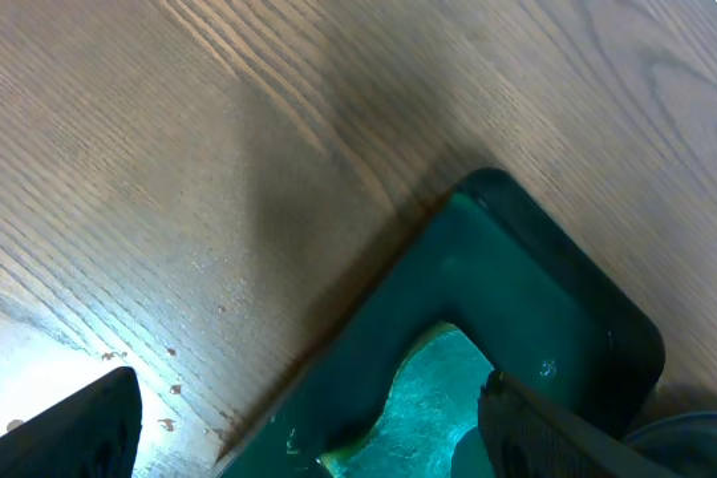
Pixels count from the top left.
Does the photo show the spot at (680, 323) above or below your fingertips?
above
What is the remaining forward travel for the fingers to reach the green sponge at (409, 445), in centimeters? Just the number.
10.1
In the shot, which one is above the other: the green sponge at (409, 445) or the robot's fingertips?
the robot's fingertips
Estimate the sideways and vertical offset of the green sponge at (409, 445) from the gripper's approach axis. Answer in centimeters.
right by 5.8, down by 14.5
